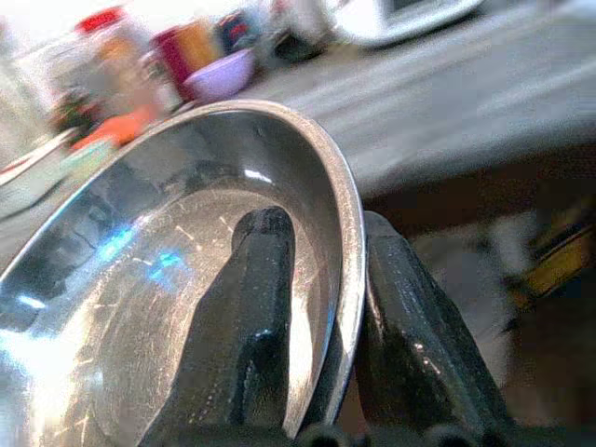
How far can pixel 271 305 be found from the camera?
0.210 feet

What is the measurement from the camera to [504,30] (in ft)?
1.278

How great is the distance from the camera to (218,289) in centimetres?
6.9

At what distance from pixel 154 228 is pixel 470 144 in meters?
0.195

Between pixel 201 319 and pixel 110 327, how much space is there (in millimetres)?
125

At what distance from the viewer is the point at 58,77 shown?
2.985 ft

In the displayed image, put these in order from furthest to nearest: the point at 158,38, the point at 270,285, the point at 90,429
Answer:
1. the point at 158,38
2. the point at 90,429
3. the point at 270,285

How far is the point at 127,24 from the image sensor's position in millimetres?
867

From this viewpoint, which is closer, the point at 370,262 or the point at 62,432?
the point at 370,262

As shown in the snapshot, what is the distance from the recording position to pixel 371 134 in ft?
0.987

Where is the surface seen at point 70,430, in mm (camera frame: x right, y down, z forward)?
(-85, 80, 141)

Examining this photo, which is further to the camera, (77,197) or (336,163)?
(77,197)

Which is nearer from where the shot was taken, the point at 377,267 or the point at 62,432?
the point at 377,267

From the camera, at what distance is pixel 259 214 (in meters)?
0.102

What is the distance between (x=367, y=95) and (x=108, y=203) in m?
0.290

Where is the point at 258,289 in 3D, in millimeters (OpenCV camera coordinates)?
(-7, 13, 66)

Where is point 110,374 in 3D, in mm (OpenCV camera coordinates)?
(-75, 64, 152)

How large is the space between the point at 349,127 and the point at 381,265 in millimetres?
278

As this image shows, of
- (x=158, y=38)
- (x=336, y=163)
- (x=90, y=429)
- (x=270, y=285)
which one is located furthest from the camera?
(x=158, y=38)

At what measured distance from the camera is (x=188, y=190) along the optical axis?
17.9 cm

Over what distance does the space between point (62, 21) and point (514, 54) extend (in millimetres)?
1006

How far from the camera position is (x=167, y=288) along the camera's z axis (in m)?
0.167

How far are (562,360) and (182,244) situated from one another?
94.7 centimetres
